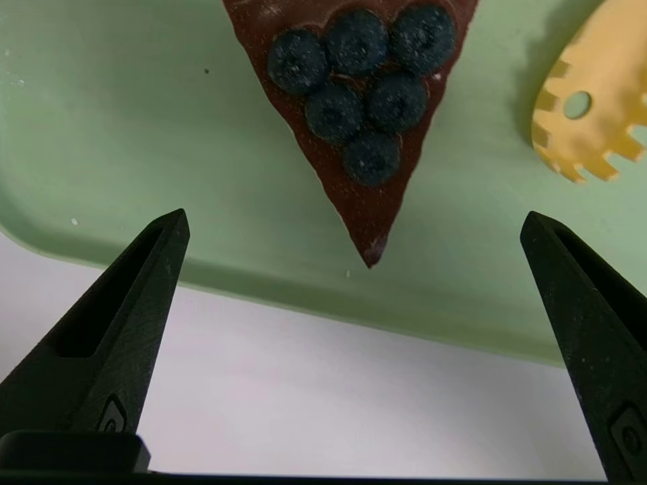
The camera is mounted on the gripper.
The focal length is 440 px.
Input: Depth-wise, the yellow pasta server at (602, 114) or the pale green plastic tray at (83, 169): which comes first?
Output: That's the yellow pasta server.
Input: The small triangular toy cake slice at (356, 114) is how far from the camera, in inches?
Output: It's 4.6in away.
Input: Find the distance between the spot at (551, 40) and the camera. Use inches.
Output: I'd estimate 5.9in.
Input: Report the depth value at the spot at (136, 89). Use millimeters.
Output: 166mm.
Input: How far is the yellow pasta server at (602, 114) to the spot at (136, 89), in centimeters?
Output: About 17.1cm apart.
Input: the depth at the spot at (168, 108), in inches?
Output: That's 6.6in.
